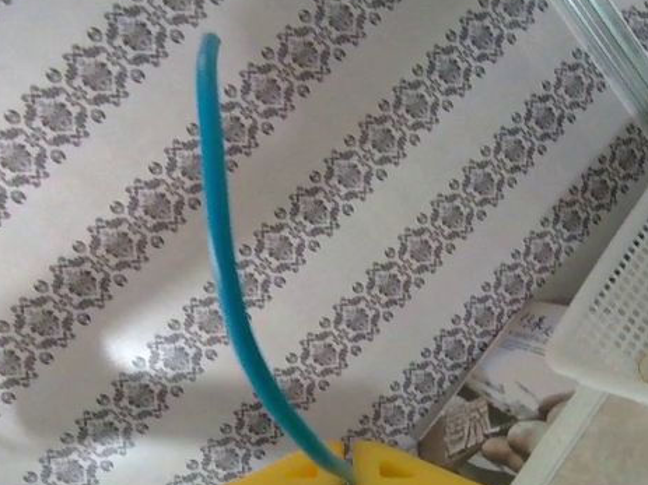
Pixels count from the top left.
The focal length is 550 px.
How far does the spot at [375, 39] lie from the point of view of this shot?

25.5 inches

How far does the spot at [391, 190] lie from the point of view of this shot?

26.7 inches

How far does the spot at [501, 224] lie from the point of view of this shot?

28.3 inches

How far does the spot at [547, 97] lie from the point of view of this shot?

27.9 inches

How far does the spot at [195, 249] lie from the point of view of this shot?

24.9 inches

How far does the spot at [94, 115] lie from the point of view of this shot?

23.2 inches

